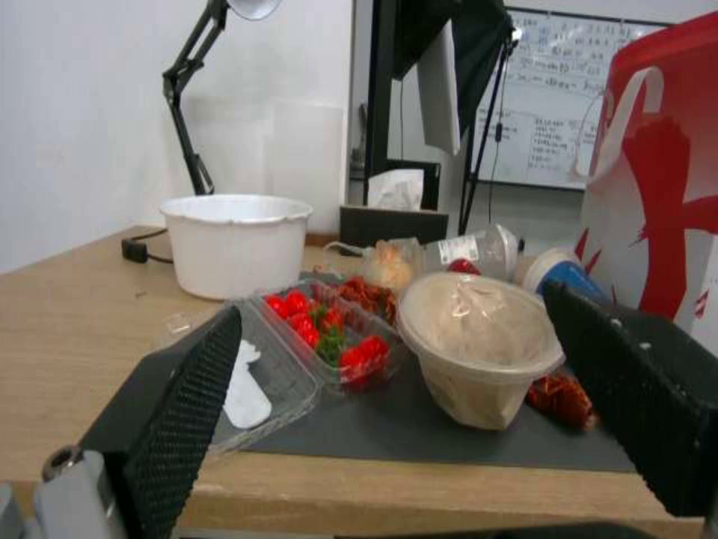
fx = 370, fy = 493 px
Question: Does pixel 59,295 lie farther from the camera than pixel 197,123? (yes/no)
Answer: no

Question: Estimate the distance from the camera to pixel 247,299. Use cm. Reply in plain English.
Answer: Roughly 43.2 cm.

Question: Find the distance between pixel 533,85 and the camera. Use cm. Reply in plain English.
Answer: Approximately 251.6 cm.

